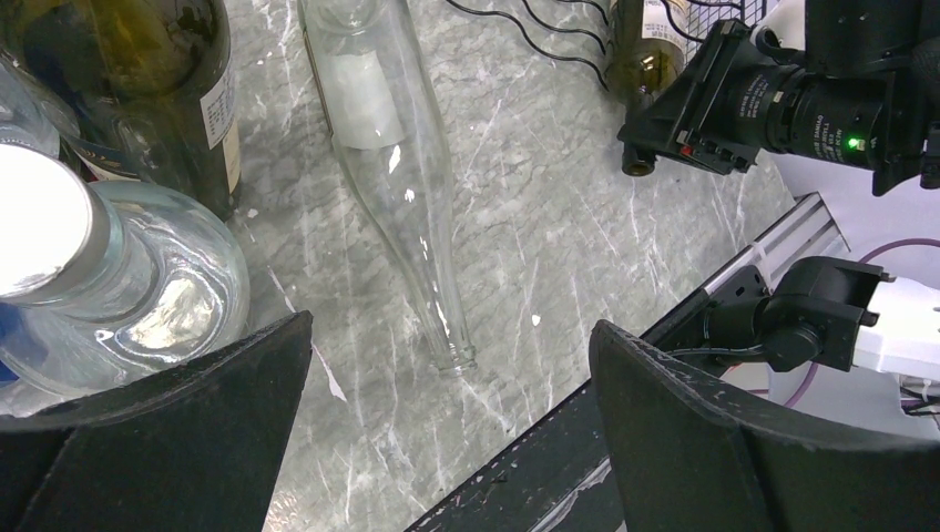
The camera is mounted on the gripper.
> Which sideways move, left or right, gets the gripper away from the bottle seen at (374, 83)?
Right
> Does the silver cap seen at (53, 213) lie more than 6.6 centimetres away from the gripper's fingertips in a direct line? Answer yes or no.
Yes
> Would you say the bottle is closer to the viewer than the silver cap seen at (53, 213), or farther from the viewer?
Farther
